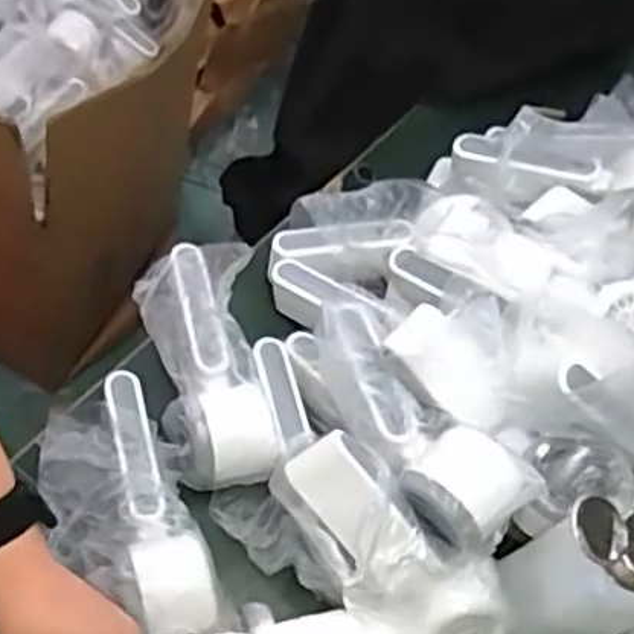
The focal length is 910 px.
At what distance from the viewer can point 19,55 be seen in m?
1.029

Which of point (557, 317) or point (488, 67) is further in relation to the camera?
point (488, 67)

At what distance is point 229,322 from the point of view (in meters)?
0.601

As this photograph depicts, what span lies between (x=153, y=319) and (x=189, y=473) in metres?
0.118

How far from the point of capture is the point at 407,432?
538 mm

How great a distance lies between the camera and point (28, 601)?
431mm

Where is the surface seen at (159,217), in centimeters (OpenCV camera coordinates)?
(-24.8, -15.2, 140.8)

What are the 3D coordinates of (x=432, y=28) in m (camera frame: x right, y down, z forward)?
(0.093, -0.242, 0.819)

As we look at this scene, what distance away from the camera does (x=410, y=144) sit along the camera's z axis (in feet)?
2.717

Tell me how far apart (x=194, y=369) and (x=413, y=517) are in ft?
0.575

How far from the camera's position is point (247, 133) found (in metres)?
1.828

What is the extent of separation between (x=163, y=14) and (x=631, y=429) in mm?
832

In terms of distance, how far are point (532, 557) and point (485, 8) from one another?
0.454 m

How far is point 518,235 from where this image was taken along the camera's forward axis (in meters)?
0.641

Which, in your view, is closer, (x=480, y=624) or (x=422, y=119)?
(x=480, y=624)

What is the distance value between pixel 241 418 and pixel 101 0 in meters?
0.672

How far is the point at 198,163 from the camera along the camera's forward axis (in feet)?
5.628

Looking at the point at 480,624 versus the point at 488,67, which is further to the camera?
the point at 488,67

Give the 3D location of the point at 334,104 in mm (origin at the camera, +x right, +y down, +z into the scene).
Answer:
(13, -211, 949)

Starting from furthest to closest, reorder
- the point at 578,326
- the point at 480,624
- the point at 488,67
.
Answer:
the point at 488,67 > the point at 578,326 > the point at 480,624

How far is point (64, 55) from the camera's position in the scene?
1034 mm

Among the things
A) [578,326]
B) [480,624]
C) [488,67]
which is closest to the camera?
[480,624]

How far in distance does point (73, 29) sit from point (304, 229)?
529mm
